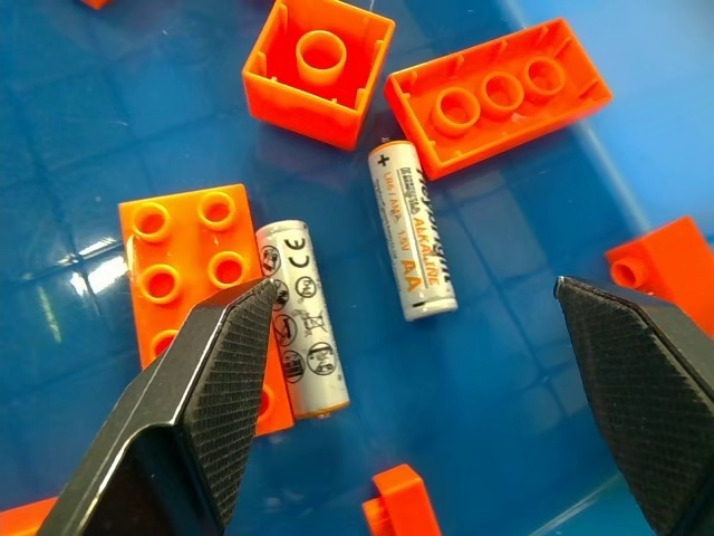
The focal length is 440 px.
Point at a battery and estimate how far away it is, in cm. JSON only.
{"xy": [420, 267], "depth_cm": 11.7}
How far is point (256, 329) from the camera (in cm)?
8.8
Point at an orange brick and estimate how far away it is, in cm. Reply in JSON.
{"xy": [190, 242], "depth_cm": 11.1}
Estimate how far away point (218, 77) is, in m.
0.14
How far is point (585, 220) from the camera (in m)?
0.14
